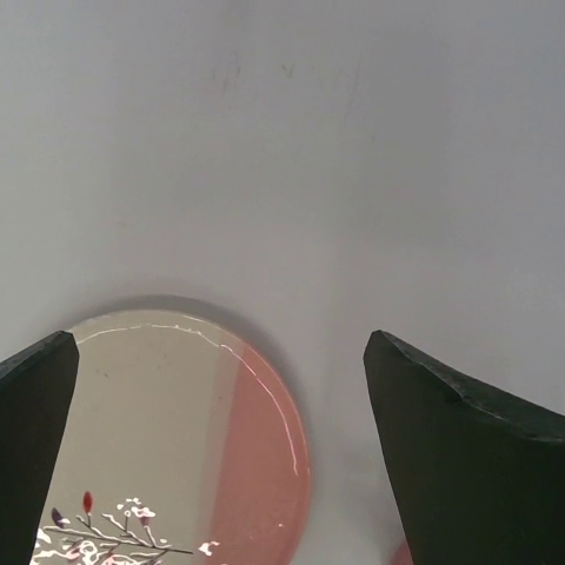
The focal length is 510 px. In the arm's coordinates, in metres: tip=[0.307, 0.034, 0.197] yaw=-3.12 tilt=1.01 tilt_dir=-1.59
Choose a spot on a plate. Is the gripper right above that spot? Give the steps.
Plate: pixel (183, 483)
Spot straight below the gripper: (205, 340)
Gap right in the image ≈ -0.014 m
Gap up in the image ≈ -0.090 m
Image right, in the arm's axes = (cos(yaw), sin(yaw)) = (cos(-3.12), sin(-3.12)) = (-1.000, -0.022)
Image up, in the arm's axes = (-sin(yaw), cos(yaw)) = (0.022, -1.000)
Move = gap right × image right + gap up × image up = -0.014 × (-1.000, -0.022) + (-0.090) × (0.022, -1.000) = (0.012, 0.090) m
Goal = tip + move = (0.307, 0.034) + (0.012, 0.090) = (0.319, 0.124) m
Length of the move = √(0.012² + 0.090²) = 0.091 m
Lined up (within 0.02 m)? 0.091 ≥ 0.02, so no
